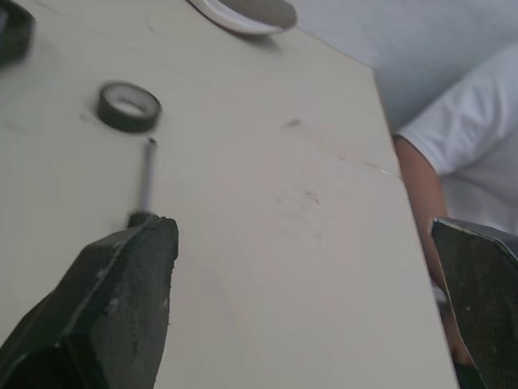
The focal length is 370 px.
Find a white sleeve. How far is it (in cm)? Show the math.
Pixel: (484, 106)
Edge pixels: (461, 80), (506, 134)
Span in pixels = √((506 - 461)² + (134 - 80)²) = 70 px
Real span ≈ 12.7 cm
Distance = focal length × real span / span in pixels = 370 × 12.7 / 70 = 67.1 cm
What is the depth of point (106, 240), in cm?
7.4
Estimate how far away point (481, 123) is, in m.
0.640
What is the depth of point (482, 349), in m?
0.076
